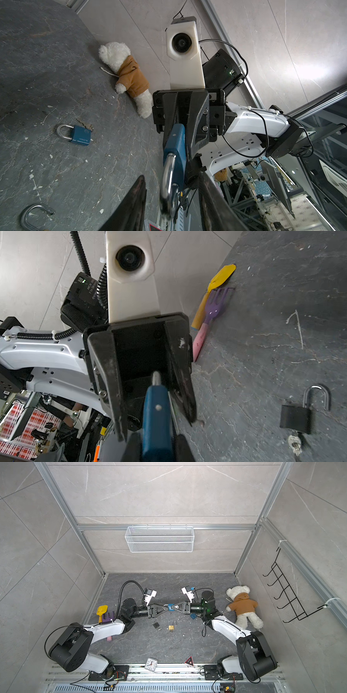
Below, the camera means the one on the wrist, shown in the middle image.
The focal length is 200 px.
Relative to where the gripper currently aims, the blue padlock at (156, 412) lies 0.0 inches to the right and 0.7 inches up.
